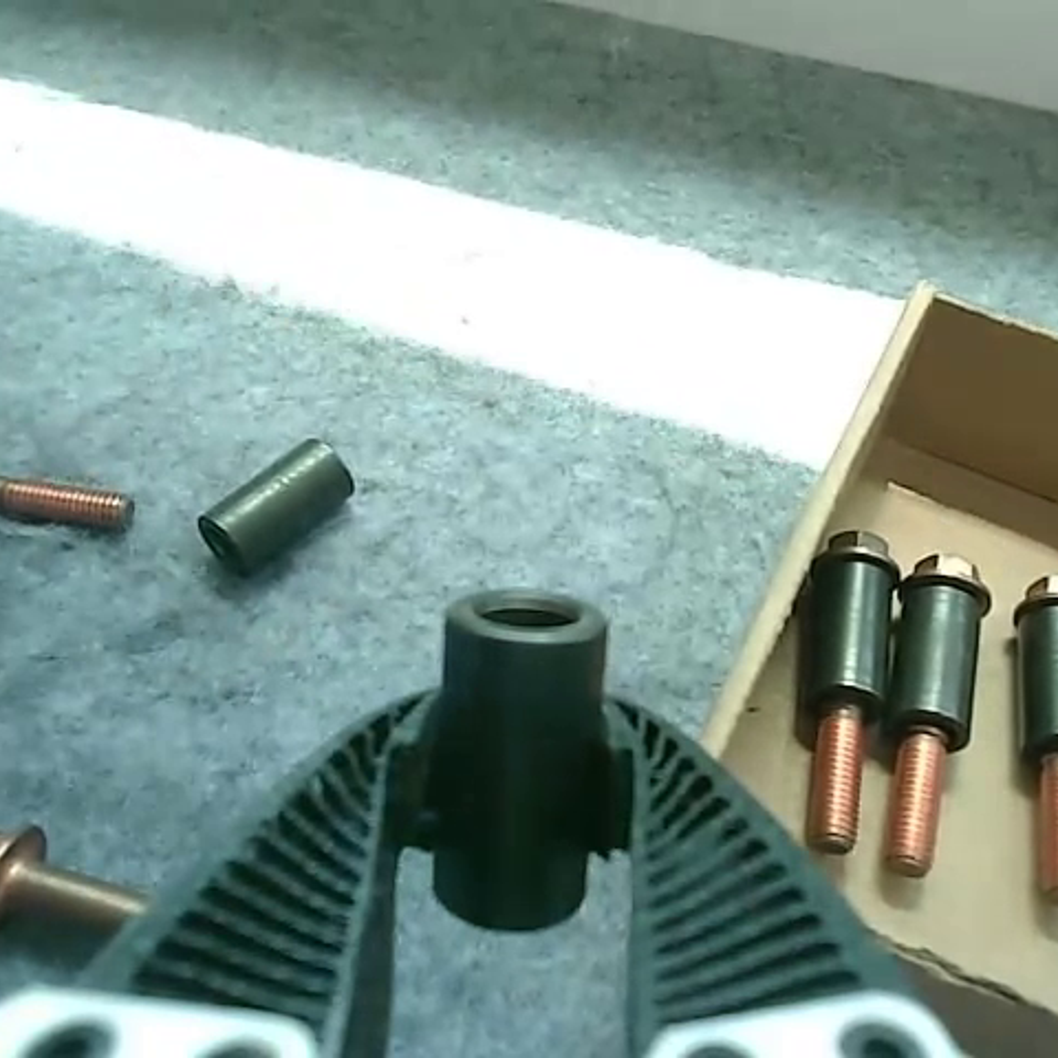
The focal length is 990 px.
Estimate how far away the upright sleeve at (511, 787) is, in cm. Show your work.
Actual span: about 4.0 cm
Edges: (504, 591), (517, 928)
Span in pixels = sqrt((517 - 504)^2 + (928 - 591)^2) = 337 px
Depth = focal length * actual span / span in pixels = 990 * 4.0 / 337 = 11.8 cm
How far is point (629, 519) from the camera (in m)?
0.256
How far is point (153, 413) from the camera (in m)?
0.264
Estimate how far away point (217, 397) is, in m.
0.269
